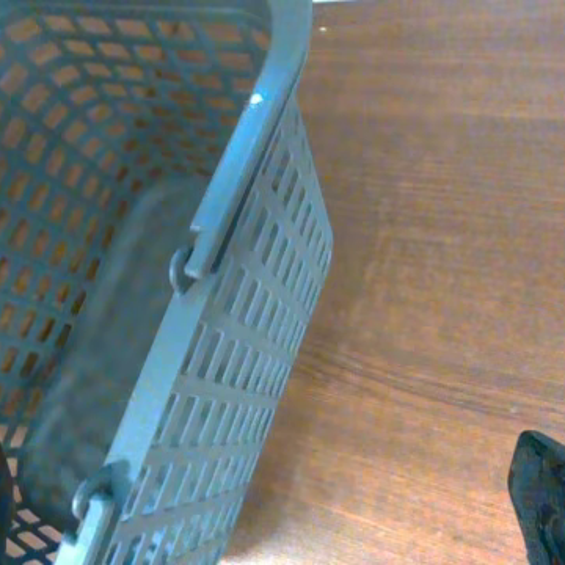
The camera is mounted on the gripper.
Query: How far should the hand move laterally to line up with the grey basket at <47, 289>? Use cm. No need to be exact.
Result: left by 21
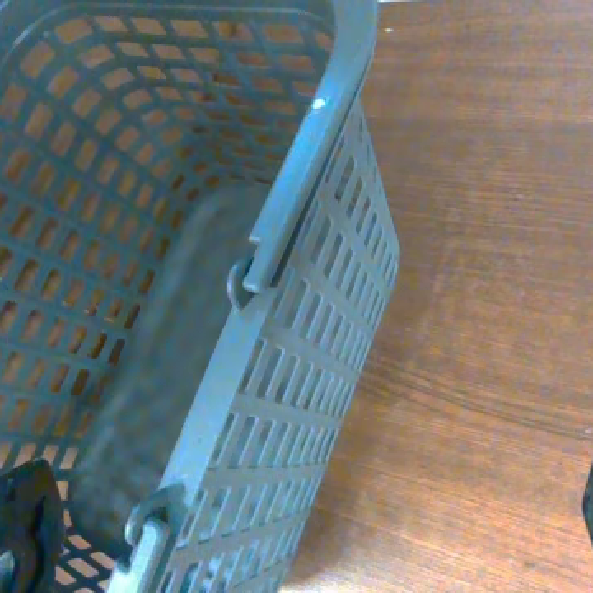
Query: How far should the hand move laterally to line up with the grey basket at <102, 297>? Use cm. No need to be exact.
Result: left by 20
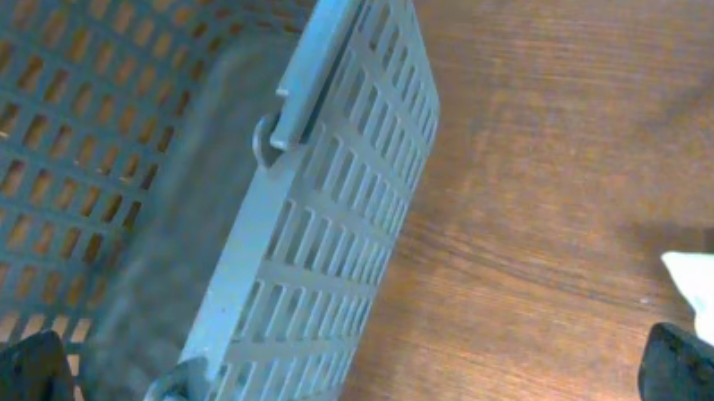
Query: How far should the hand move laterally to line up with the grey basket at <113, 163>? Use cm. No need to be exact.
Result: left by 21
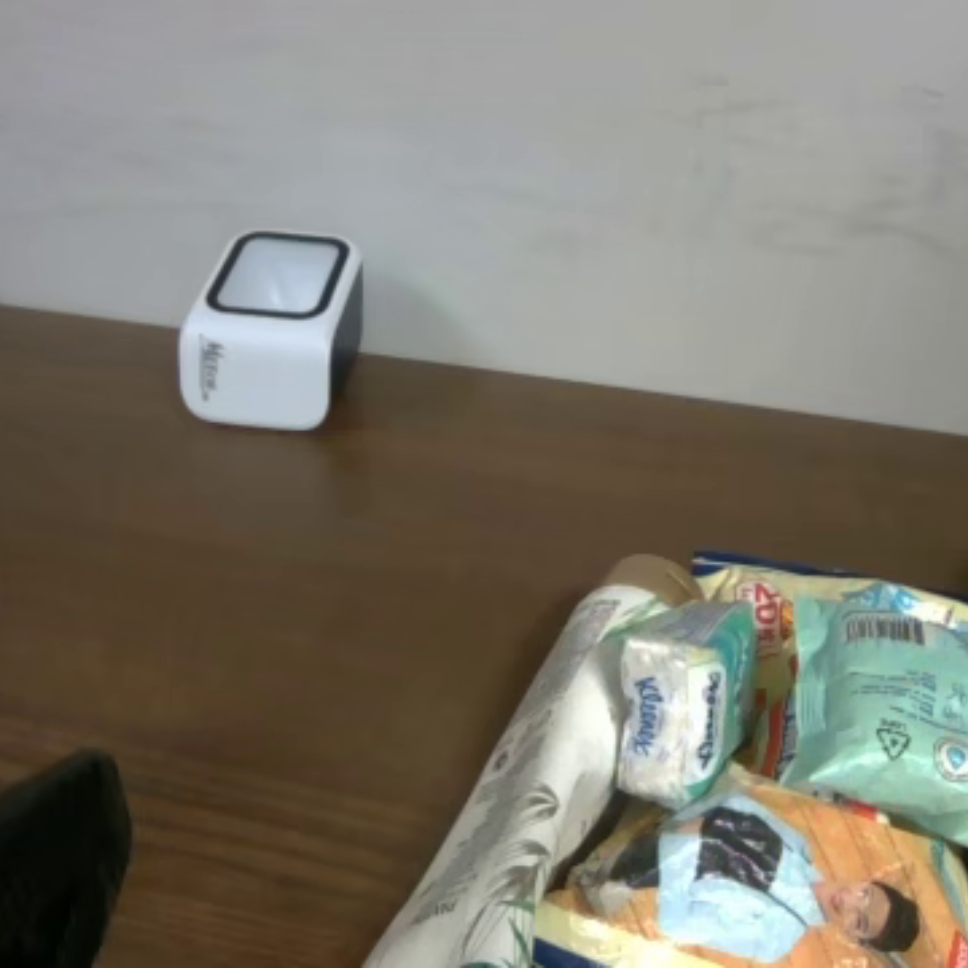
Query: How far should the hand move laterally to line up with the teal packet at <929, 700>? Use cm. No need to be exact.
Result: right by 11
